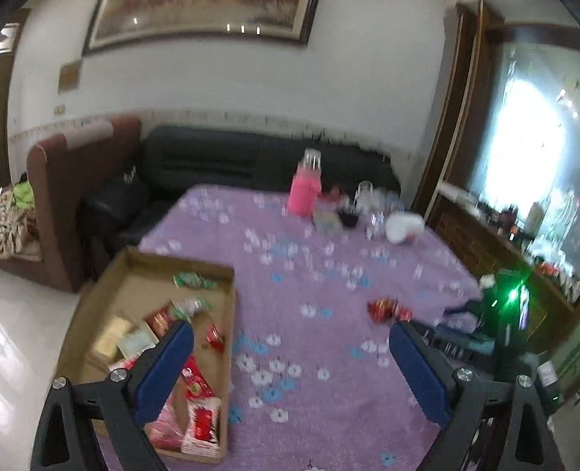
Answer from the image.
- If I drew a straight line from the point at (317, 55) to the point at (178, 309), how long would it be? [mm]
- Roughly 1801mm.
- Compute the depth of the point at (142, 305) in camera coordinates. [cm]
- It's roughly 31.2cm from the lens.
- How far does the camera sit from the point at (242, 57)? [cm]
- About 136.7cm from the camera.
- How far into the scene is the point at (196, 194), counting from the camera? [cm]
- 70.9cm.
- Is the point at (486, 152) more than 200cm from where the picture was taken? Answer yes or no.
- no
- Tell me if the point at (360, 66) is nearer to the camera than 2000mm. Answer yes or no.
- yes
